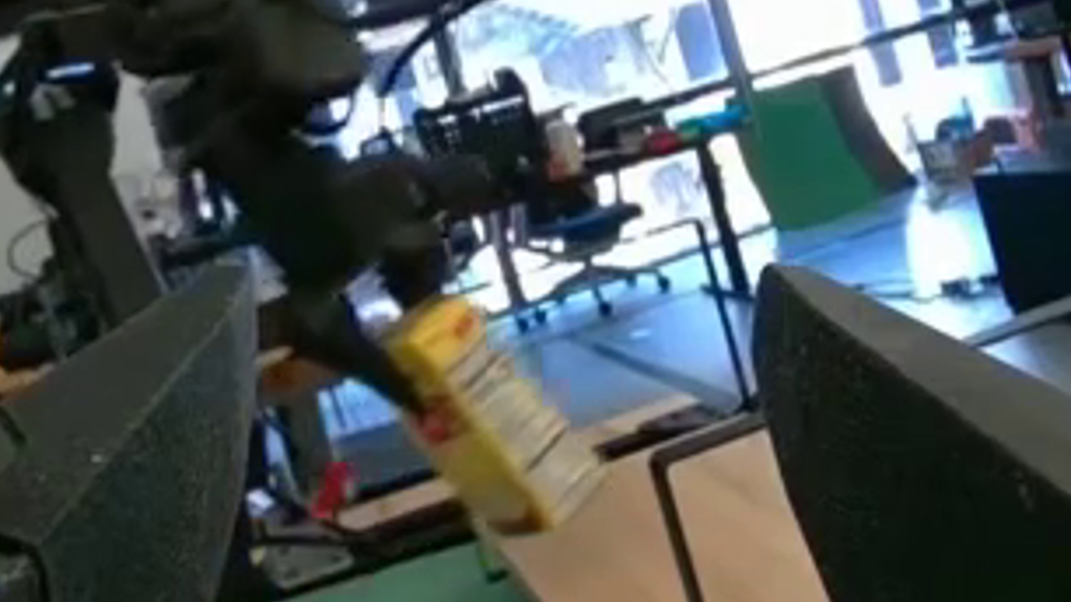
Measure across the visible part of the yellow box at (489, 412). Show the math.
Real size ≈ 6.6 cm
Edges: (433, 458), (531, 380)
Apparent size = √((531 − 433)² + (458 − 380)²) = 125 px
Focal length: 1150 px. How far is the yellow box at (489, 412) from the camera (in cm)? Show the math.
Depth = focal length × real size / apparent size = 1150 × 6.6 / 125 = 60.7 cm
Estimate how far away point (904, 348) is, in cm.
8.5
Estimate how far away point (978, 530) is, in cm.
7.2
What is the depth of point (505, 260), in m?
4.039
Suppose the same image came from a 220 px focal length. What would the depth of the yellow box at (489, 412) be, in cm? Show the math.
Depth = focal length × real size / apparent size = 220 × 6.6 / 125 = 11.6 cm
